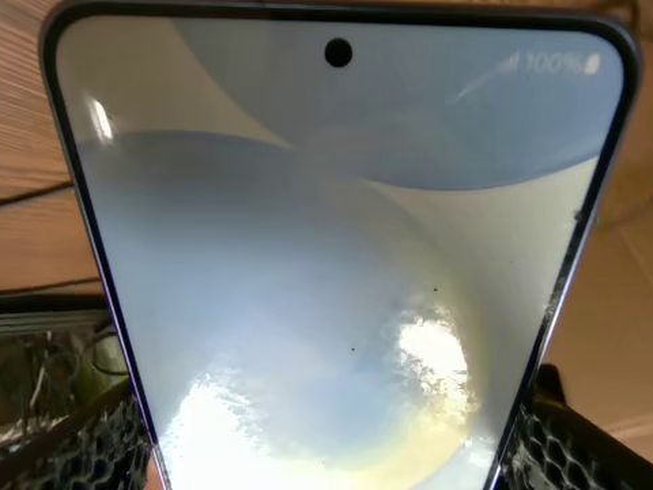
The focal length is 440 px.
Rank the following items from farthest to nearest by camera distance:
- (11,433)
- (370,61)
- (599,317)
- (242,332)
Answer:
(11,433), (599,317), (242,332), (370,61)

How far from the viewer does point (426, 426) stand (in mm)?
84

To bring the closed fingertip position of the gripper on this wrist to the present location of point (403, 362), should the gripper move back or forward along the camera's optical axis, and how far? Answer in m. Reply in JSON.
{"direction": "back", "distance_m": 0.018}

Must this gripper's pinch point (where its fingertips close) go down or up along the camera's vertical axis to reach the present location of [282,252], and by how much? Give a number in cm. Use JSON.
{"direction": "up", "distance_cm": 3.3}

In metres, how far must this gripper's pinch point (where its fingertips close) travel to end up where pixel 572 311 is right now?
0.883

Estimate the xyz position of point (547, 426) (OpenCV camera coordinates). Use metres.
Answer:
(0.039, 0.032, 0.076)

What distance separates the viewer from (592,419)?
0.797m

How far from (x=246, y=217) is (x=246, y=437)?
4.9 centimetres

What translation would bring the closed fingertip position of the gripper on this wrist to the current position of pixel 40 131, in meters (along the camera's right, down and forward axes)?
(-0.153, -0.094, 0.140)

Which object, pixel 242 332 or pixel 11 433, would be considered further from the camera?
pixel 11 433

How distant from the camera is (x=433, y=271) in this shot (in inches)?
2.73

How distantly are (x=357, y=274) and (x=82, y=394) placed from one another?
1.583 metres

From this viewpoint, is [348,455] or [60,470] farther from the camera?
[348,455]

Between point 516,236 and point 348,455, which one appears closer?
point 516,236

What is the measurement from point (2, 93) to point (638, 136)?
759mm

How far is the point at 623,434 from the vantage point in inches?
30.32

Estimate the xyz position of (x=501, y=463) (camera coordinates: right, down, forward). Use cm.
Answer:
(3.6, 4.5, 9.0)

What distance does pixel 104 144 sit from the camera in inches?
2.47

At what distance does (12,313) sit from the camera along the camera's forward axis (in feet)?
1.339

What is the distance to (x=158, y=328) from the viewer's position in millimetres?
77

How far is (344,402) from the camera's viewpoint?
83 mm

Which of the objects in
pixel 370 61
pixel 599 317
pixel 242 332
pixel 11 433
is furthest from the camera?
pixel 11 433

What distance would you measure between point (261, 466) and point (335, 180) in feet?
0.216

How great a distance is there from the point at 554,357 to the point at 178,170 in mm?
934

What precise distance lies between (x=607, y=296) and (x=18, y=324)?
0.903 m

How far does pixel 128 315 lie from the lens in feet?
0.251

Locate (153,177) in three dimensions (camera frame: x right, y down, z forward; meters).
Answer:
(-0.025, -0.010, 0.065)
